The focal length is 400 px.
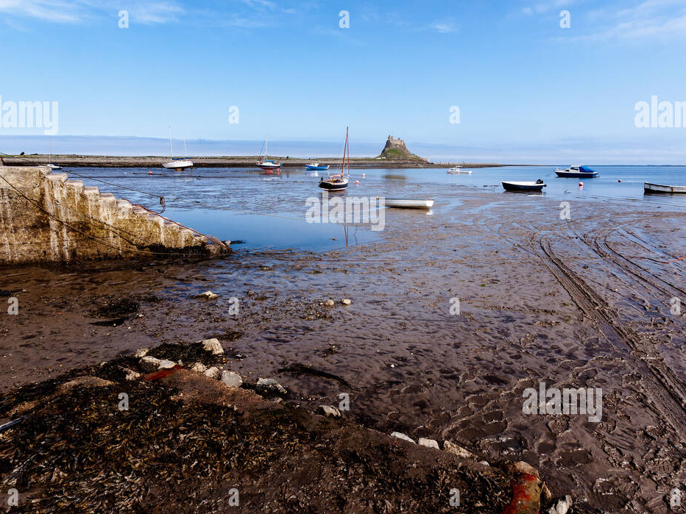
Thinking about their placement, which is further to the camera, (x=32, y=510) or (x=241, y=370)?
(x=241, y=370)

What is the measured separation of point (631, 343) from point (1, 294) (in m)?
16.3

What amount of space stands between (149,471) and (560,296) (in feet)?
40.4

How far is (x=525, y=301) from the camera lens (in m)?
12.2

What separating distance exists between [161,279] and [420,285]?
8.78 metres

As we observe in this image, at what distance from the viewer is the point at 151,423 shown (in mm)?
5276

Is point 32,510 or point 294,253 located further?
point 294,253

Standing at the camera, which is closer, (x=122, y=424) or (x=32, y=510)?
(x=32, y=510)

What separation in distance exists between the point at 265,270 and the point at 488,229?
55.1ft

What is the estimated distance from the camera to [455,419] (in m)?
6.38

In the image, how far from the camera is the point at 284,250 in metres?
19.1

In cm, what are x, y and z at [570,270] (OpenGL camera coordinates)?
(923, -52, -1616)

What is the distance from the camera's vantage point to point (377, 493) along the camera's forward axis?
420 cm

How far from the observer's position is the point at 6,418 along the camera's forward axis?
5349 millimetres

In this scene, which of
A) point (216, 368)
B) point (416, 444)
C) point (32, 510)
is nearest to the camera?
point (32, 510)

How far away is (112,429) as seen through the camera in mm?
5111

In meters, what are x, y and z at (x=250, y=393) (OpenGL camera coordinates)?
(-1.42, -2.09, -6.22)

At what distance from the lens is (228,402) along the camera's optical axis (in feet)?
19.1

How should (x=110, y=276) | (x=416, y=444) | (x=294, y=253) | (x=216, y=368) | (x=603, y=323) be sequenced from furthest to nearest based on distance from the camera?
1. (x=294, y=253)
2. (x=110, y=276)
3. (x=603, y=323)
4. (x=216, y=368)
5. (x=416, y=444)

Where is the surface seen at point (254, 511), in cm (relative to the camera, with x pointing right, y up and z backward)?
(-86, -248, -397)

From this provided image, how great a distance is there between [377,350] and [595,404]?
4.06m

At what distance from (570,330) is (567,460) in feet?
17.5

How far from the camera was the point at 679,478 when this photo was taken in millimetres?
5210
